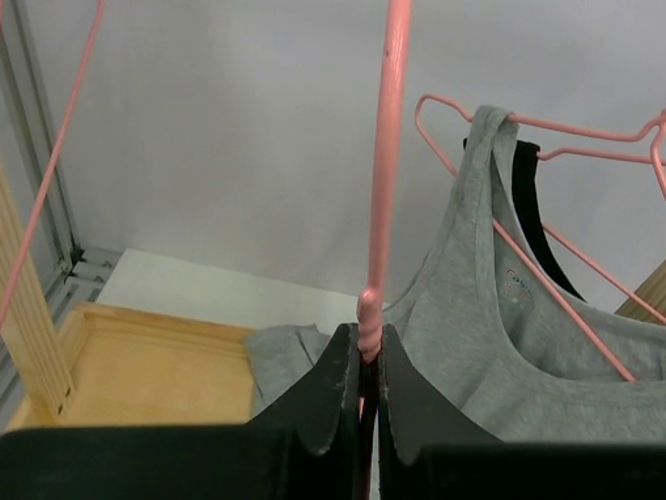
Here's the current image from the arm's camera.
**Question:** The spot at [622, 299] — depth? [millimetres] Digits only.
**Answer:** 722

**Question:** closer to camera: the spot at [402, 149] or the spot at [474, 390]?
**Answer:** spot at [474, 390]

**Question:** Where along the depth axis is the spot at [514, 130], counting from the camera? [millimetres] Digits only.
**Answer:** 370

